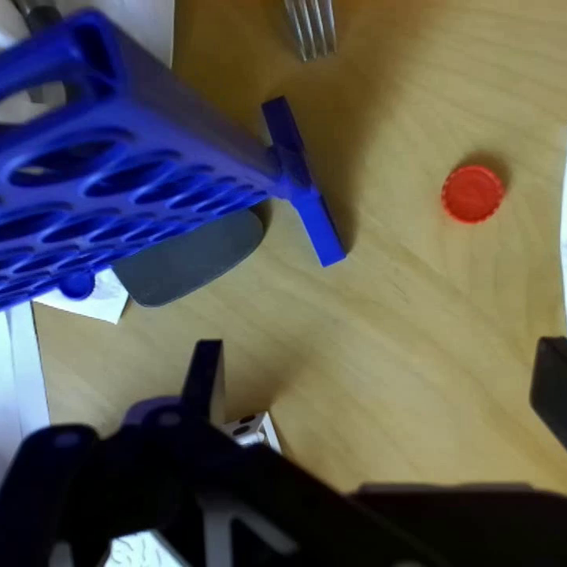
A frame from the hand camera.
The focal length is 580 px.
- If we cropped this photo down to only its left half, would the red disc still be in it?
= no
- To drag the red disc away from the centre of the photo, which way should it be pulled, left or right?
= right
